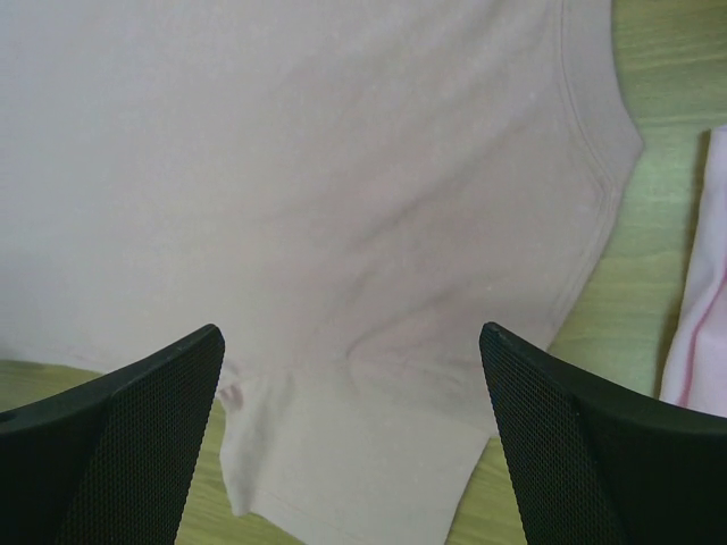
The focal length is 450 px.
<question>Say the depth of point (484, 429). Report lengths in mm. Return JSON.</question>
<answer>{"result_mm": 274}</answer>
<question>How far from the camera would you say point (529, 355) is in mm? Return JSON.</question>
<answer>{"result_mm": 111}</answer>
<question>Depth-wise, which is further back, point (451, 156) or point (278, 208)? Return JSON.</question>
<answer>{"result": "point (278, 208)"}</answer>
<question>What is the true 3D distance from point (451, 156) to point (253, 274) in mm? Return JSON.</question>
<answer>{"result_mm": 163}</answer>
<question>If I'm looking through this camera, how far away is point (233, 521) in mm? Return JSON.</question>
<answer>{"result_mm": 366}</answer>
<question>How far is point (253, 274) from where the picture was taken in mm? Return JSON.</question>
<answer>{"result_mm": 326}</answer>
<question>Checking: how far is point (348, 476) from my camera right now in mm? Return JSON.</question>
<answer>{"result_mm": 317}</answer>
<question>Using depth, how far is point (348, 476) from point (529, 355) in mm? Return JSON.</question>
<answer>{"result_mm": 247}</answer>
